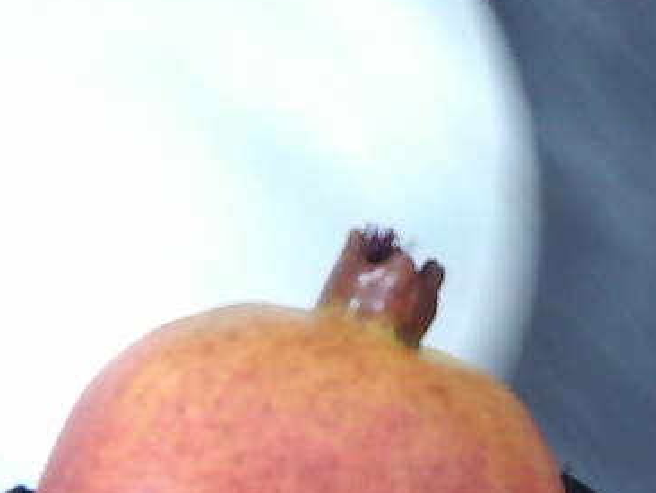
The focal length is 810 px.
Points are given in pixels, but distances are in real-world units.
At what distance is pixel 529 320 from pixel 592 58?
2.61 inches

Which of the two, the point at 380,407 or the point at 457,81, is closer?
the point at 380,407

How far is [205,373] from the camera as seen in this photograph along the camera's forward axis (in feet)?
0.32

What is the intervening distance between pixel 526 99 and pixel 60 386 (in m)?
0.14

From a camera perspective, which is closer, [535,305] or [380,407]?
[380,407]

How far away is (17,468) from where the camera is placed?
8.47 inches

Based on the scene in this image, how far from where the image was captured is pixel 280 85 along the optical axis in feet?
0.71

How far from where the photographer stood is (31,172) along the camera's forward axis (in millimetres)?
223

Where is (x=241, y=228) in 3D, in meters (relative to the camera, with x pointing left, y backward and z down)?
(0.023, -0.214, -0.005)

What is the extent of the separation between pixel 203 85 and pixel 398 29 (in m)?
0.05

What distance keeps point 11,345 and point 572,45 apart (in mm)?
166

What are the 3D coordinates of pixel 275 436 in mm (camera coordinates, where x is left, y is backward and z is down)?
(6, -91, 22)

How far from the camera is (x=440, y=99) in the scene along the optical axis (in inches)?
8.33

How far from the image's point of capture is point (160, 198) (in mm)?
218

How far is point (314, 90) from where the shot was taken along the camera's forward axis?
215 millimetres

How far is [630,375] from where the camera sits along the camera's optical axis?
200 millimetres

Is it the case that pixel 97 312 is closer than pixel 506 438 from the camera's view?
No

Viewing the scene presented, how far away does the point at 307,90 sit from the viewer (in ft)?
0.71

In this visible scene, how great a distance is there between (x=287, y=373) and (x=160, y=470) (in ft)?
0.06

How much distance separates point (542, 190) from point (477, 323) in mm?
37

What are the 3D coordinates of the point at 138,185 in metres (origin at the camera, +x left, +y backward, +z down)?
(0.051, -0.219, -0.016)
